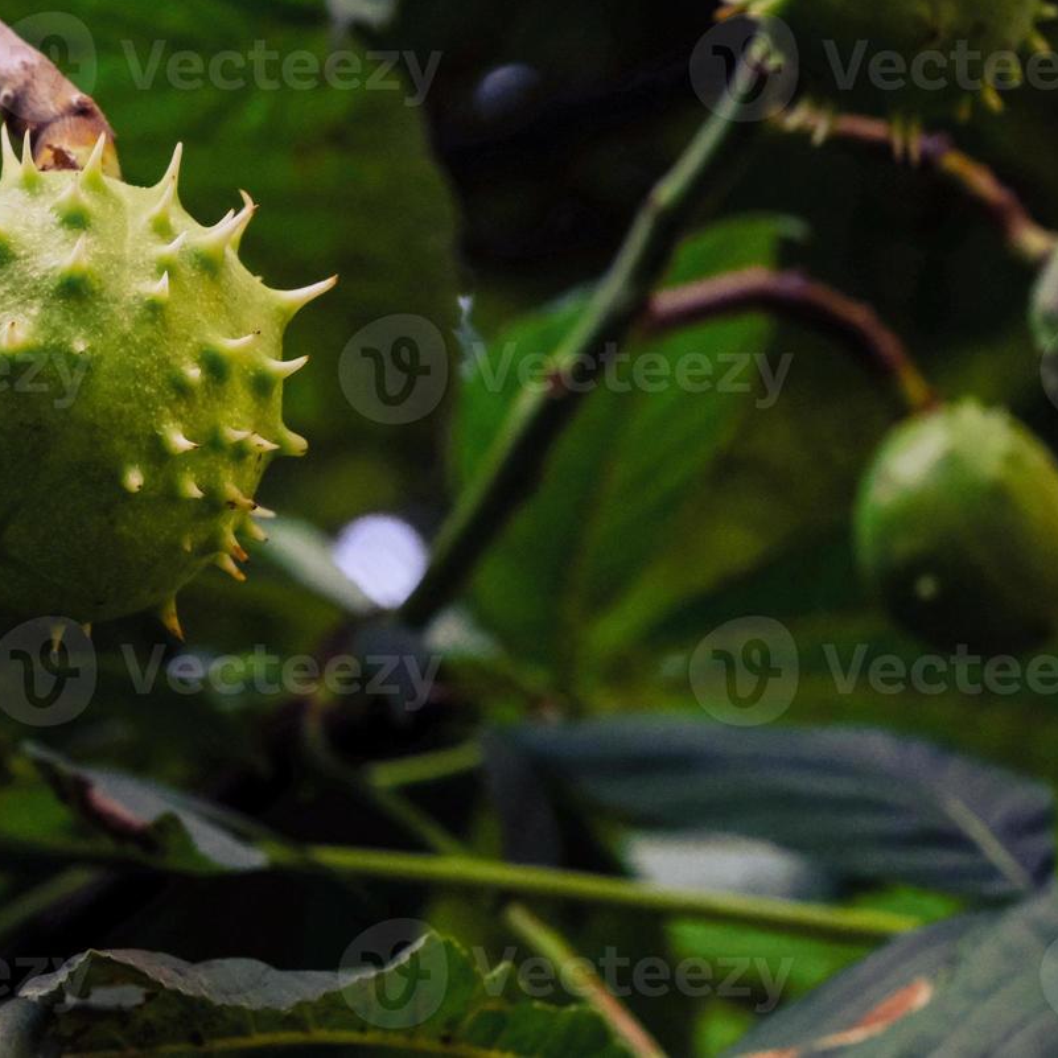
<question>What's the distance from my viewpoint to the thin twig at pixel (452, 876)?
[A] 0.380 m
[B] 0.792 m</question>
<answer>A</answer>
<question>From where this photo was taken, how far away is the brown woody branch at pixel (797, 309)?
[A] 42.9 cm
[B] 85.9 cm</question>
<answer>A</answer>
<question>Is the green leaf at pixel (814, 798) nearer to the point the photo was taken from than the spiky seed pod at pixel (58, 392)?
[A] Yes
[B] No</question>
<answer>B</answer>
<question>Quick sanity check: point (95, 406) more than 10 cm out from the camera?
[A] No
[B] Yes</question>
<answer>B</answer>
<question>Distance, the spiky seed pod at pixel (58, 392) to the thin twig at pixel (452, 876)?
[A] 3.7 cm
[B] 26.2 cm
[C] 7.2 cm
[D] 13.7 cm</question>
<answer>D</answer>
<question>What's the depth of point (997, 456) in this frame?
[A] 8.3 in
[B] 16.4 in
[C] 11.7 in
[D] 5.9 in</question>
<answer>B</answer>
